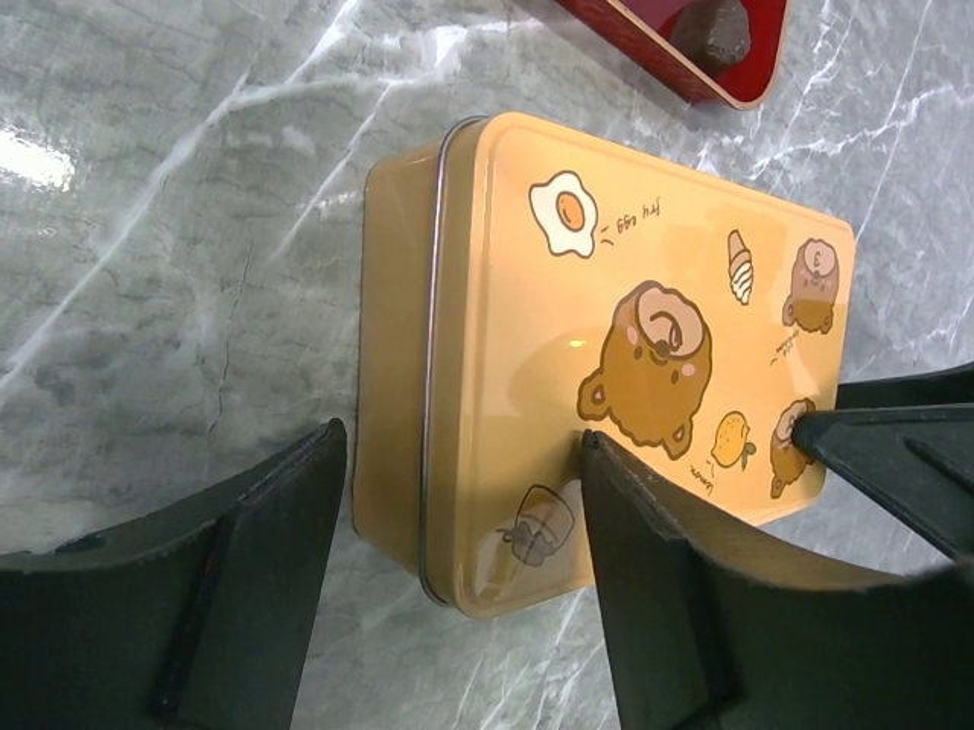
By how much, and which way, is the lid located at (x=641, y=335) off to the side of the gripper? Use cm. -> Estimate: 4.8 centimetres to the right.
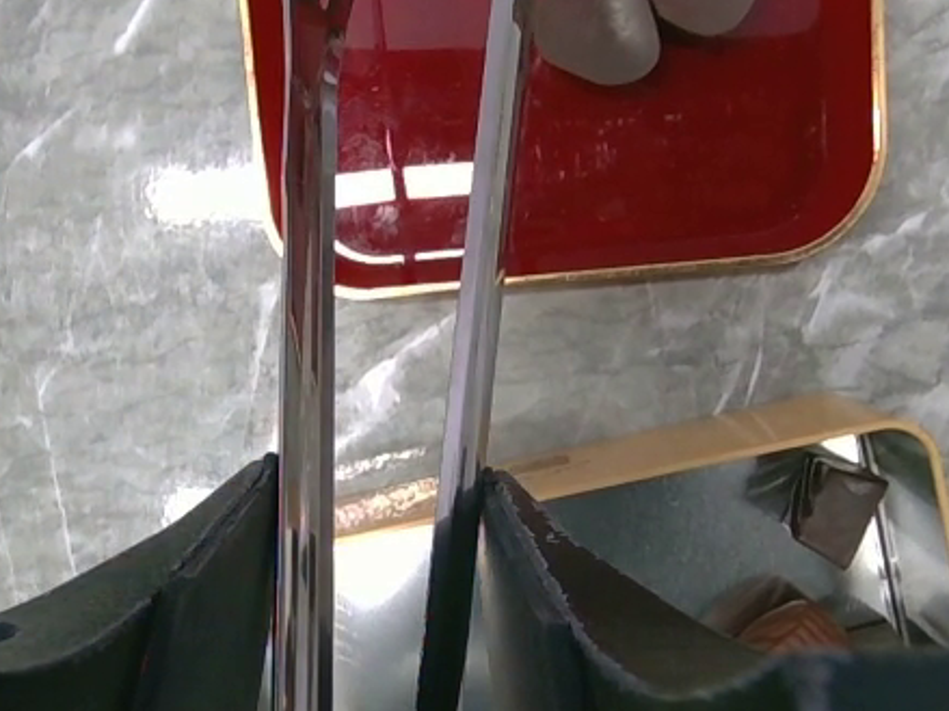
By how much, and which way, is the red tray located at (x=591, y=184) off to the side of the gripper? Use cm. -> Estimate: 5.5 centimetres to the right.
